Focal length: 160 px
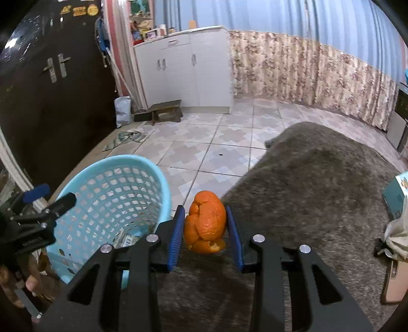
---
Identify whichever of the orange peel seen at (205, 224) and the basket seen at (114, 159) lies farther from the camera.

Of the two, the orange peel seen at (205, 224) and the basket seen at (114, 159), the farther is the basket.

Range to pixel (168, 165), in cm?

From where the picture was taken, pixel (168, 165) is about 103.7 cm away.

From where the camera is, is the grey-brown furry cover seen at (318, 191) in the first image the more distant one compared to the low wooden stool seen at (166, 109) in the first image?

No

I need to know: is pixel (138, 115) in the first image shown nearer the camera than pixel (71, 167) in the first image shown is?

No

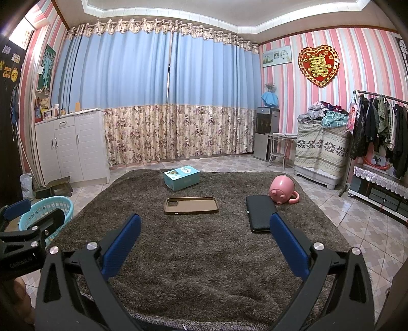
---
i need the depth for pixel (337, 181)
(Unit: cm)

The distance from the camera to pixel (337, 181) is 151.1 cm.

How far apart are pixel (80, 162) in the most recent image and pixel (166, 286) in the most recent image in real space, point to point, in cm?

The 3D distance between pixel (80, 162) in the most recent image and pixel (166, 286) in the most recent image comes to 191.6 cm.

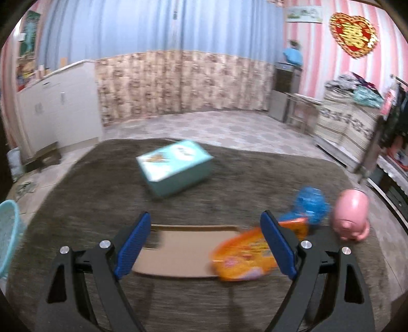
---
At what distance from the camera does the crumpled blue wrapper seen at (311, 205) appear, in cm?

From the lens, the crumpled blue wrapper seen at (311, 205) is about 18.7 cm away.

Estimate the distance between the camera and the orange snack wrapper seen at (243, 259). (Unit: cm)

The orange snack wrapper seen at (243, 259) lies at roughly 16.2 cm from the camera.

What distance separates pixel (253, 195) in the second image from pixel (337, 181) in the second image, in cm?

Measured point to point, pixel (253, 195) in the second image and pixel (337, 181) in the second image are 191.7 cm apart.

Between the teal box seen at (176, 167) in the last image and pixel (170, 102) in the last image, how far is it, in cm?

The real-world distance between pixel (170, 102) in the last image and the teal box seen at (176, 167) in the last image is approximately 211.5 cm.

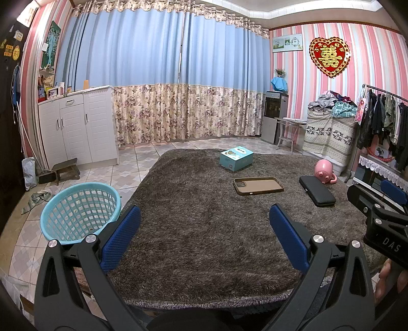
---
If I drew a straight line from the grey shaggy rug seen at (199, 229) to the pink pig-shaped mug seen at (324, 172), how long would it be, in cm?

From the grey shaggy rug seen at (199, 229) to the pink pig-shaped mug seen at (324, 172) it is 46.0 cm.

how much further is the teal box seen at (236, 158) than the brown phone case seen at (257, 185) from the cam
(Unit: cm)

The teal box seen at (236, 158) sits deeper in the scene than the brown phone case seen at (257, 185), by 6.7 cm.

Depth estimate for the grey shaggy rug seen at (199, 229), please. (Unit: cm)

The camera is separated from the grey shaggy rug seen at (199, 229) by 28.1 cm.

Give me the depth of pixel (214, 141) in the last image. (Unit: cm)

Seen from the camera, pixel (214, 141) in the last image lies at a depth of 270.9 cm.

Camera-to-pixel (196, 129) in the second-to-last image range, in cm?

From where the picture was taken, pixel (196, 129) in the second-to-last image is about 180.4 cm away.

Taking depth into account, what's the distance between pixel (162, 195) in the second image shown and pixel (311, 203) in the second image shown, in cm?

Pixel (162, 195) in the second image shown and pixel (311, 203) in the second image shown are 47.9 cm apart.

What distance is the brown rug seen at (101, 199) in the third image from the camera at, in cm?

The brown rug seen at (101, 199) in the third image sits 23.5 cm from the camera.

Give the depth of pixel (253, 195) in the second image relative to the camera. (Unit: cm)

Relative to the camera, pixel (253, 195) in the second image sits at a depth of 45.5 cm.

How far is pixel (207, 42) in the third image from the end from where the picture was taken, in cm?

Looking through the camera, pixel (207, 42) in the third image from the end is about 222.8 cm away.

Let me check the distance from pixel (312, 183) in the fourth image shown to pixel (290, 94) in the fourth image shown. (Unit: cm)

The segment joining pixel (312, 183) in the fourth image shown and pixel (290, 94) in the fourth image shown has a length of 285.3 cm.

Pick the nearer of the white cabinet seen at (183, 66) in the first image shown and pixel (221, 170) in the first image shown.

Of the white cabinet seen at (183, 66) in the first image shown and pixel (221, 170) in the first image shown, nearest the camera position is pixel (221, 170) in the first image shown.

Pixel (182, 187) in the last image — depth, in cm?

Judging by eye, pixel (182, 187) in the last image is 40.7 cm from the camera.

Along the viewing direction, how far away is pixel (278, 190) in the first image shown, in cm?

The depth of pixel (278, 190) in the first image shown is 17.6 cm.

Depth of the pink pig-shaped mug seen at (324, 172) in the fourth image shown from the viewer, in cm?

Judging by eye, the pink pig-shaped mug seen at (324, 172) in the fourth image shown is 42.7 cm from the camera.

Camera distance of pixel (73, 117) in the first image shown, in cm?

The estimated depth of pixel (73, 117) in the first image shown from the camera is 107.9 cm.

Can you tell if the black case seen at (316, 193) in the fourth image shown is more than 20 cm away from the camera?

Yes

